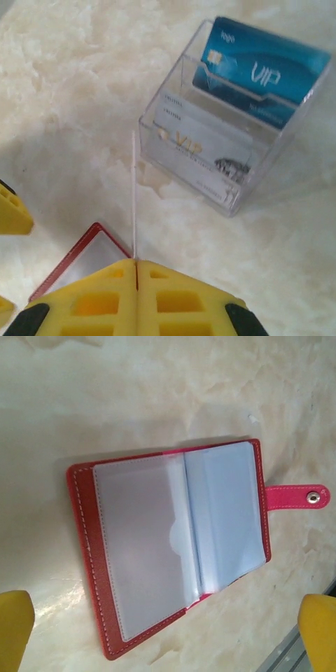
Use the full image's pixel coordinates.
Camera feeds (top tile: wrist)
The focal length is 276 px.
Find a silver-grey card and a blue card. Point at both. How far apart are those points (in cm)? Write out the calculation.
Silver-grey card: pixel (204, 150), depth ~ 22.0 cm
Blue card: pixel (259, 70), depth ~ 20.1 cm
Gap in the image plane ~ 6.8 cm
Depth gap = 22.0 - 20.1 = 1.9 cm
Straight-line distance = sqrt(gap in the image plane**2 + depth gap**2) = sqrt(6.8**2 + 1.9**2) = 7.1 cm
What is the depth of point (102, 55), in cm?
33.4
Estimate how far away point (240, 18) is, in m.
0.29
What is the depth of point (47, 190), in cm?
30.2
